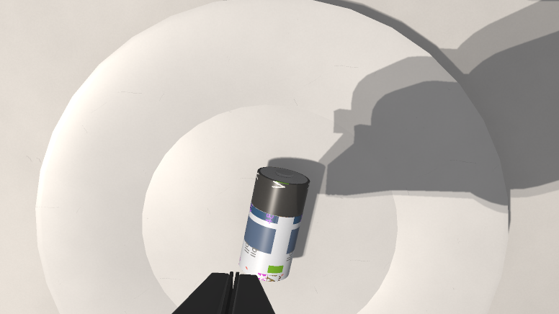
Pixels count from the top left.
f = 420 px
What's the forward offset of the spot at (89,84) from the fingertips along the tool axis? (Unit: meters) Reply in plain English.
The fingertips would come level with the spot at (89,84) after a forward move of 0.071 m.
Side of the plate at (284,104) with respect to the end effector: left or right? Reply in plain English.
To bring the tool in line with the plate at (284,104), nudge it right.
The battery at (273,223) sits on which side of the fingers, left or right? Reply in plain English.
With respect to the fingers, the battery at (273,223) is located on the right.
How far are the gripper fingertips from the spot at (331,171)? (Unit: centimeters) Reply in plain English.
The straight-line distance between the gripper tips and the spot at (331,171) is 9.6 cm.
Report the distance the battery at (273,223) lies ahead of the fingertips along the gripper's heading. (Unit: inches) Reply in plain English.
The remaining forward travel before the fingers are even with the battery at (273,223) is 2.3 in.
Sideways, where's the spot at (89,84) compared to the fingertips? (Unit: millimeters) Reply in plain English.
Measured left/right from the fingertips, the spot at (89,84) sits 74 mm left.
